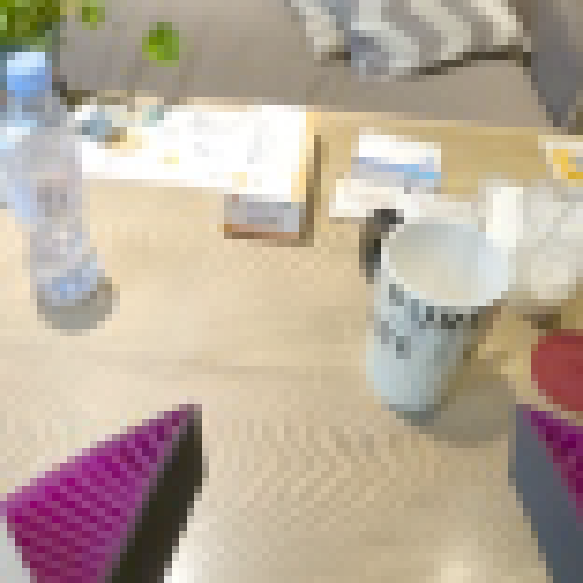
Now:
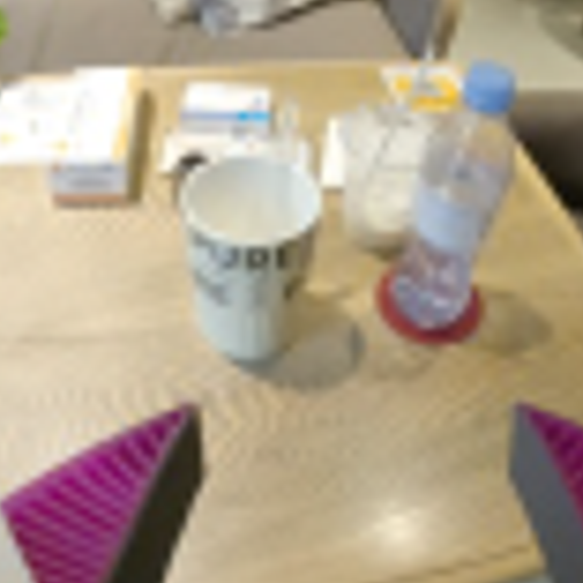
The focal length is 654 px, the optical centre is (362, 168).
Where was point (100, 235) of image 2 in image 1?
[269, 270]
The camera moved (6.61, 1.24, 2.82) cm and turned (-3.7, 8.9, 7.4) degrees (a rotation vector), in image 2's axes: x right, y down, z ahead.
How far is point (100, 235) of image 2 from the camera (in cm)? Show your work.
In image 1: (269, 270)
Lens distortion: too large to triangulate
Estimated depth ≈ 54.1 cm
